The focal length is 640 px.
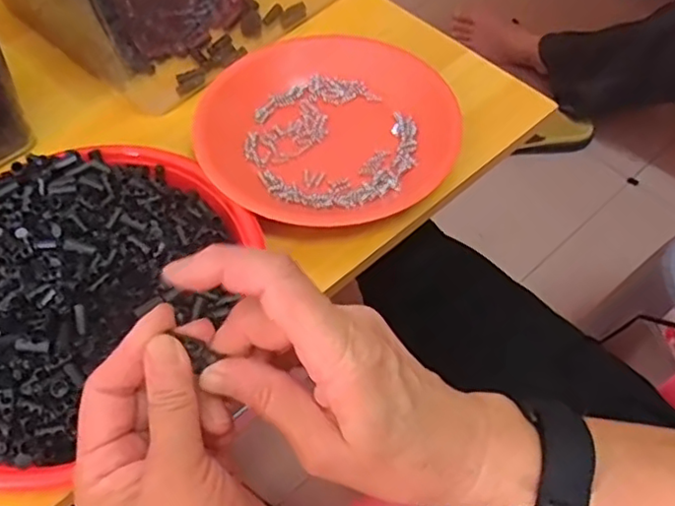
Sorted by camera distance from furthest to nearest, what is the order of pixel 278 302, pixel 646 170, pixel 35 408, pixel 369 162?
1. pixel 646 170
2. pixel 369 162
3. pixel 35 408
4. pixel 278 302

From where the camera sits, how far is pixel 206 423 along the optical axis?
26.1 centimetres

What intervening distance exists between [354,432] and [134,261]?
21.7 cm

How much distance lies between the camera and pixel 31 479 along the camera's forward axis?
33.8 centimetres

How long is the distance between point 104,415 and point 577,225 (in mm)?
1007

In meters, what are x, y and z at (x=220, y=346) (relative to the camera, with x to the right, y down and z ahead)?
(-0.050, 0.040, 0.272)

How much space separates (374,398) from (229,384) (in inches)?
2.45

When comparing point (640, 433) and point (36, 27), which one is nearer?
point (640, 433)

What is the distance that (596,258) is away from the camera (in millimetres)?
1093

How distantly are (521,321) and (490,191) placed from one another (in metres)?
0.616

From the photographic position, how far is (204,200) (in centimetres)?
45.5

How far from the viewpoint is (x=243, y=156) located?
488 mm

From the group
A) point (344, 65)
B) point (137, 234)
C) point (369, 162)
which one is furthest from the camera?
point (344, 65)

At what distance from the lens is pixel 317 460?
25.1cm

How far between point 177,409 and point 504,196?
955 millimetres

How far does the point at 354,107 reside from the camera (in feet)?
1.684

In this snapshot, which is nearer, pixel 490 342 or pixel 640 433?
pixel 640 433

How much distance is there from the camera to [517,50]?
4.135ft

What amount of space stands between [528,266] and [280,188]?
0.745 meters

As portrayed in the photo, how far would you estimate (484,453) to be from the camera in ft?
0.857

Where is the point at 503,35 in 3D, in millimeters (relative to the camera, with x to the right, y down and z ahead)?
(328, -430, 1258)

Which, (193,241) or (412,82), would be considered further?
(412,82)

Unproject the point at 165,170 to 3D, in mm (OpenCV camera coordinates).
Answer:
(-126, -60, 463)
